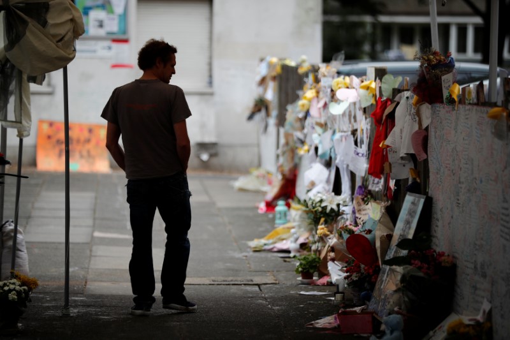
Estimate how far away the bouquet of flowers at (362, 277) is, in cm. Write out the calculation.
Endpoints: (344, 267), (378, 276)
Actual size ≈ 27.2 cm
Size in the image = √((378 − 344)² + (276 − 267)²) = 35 px
Focal length ≈ 1530 px
Depth = focal length × actual size / size in the image = 1530 × 27.2 / 35 = 1189.0 cm
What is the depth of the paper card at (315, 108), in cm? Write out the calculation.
Endpoints: (313, 98), (317, 117)
Actual size ≈ 24.3 cm
Size in the image = √((317 − 313)² + (117 − 98)²) = 19 px
Depth = focal length × actual size / size in the image = 1530 × 24.3 / 19 = 1956.8 cm
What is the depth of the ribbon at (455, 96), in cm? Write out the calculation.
Endpoints: (458, 84), (455, 108)
Actual size ≈ 15.9 cm
Size in the image = √((458 − 455)² + (108 − 84)²) = 24 px
Depth = focal length × actual size / size in the image = 1530 × 15.9 / 24 = 1013.6 cm
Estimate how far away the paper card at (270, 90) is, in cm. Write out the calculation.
Endpoints: (271, 81), (268, 100)
Actual size ≈ 33.8 cm
Size in the image = √((271 − 268)² + (100 − 81)²) = 19 px
Depth = focal length × actual size / size in the image = 1530 × 33.8 / 19 = 2721.8 cm
